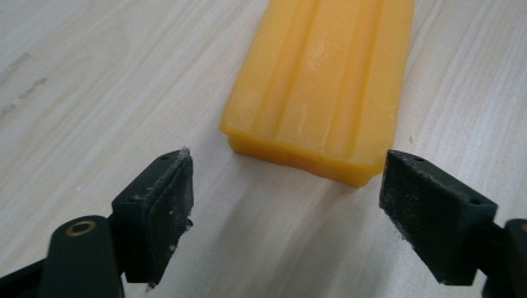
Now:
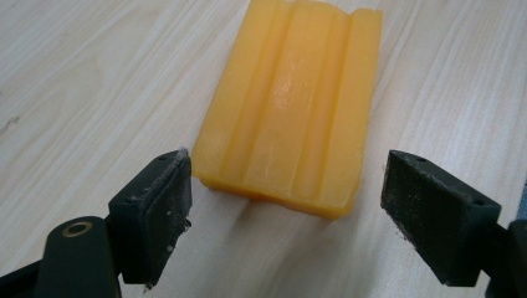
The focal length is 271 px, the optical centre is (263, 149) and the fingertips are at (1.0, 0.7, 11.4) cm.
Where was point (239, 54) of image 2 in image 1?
[271, 18]
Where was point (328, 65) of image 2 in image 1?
[361, 31]
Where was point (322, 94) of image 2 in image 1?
[355, 58]
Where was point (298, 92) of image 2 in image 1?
[331, 55]
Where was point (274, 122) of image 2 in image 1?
[306, 83]
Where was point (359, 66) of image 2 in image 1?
[393, 33]
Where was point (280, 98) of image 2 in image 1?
[313, 61]
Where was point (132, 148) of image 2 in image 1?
[157, 112]
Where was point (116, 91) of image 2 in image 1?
[142, 57]
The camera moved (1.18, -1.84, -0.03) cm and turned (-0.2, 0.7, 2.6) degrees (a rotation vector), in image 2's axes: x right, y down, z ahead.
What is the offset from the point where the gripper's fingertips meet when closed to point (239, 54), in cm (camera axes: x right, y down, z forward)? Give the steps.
Same point in image 1: (271, 18)
Lens distortion: small
Corrected for the turn = (271, 18) rotated by (0.2, -0.7, -2.6) degrees = (262, 17)
Disparity in y = 17 - 54 = -37 px
Pixels from centre = 17 - 149 = -132 px
Depth = (focal length · move down - pixels from centre · move ahead) / disparity = (271 · (-1.84) - (-132) · (-0.03)) / (-37) = (-498.64 - 3.96) / (-37) = -502.6 / (-37) = 13.6 cm
Right of the camera = (x - centre x) · depth / focal length = (239 - 263) · 13.6 / 271 = -1.2 cm
Down from the camera = (y - centre y) · depth / focal length = (54 - 149) · 13.6 / 271 = -4.8 cm
From the fingertips = (right, down, depth) - fingertips = (-1.2, -4.8, 13.6) - (1.0, 0.7, 11.4) = (-2.2, -5.5, 2.2) cm
Would closing now pinch that exact spot? no
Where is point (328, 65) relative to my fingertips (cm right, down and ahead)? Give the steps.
Same point in image 1: (361, 31)
Lens distortion: small
Corrected for the turn = (361, 31) rotated by (0.2, -0.7, -2.6) degrees = (352, 26)
Disparity in y = 26 - 65 = -39 px
Pixels from centre = 26 - 149 = -123 px
Depth = (focal length · move down - pixels from centre · move ahead) / disparity = (271 · (-1.84) - (-123) · (-0.03)) / (-39) = (-498.64 - 3.69) / (-39) = -502.33 / (-39) = 12.9 cm
Right of the camera = (x - centre x) · depth / focal length = (328 - 263) · 12.9 / 271 = 3.1 cm
Down from the camera = (y - centre y) · depth / focal length = (65 - 149) · 12.9 / 271 = -4.0 cm
From the fingertips = (right, down, depth) - fingertips = (3.1, -4.0, 12.9) - (1.0, 0.7, 11.4) = (2.1, -4.7, 1.5) cm
Would closing now pinch that exact spot? no
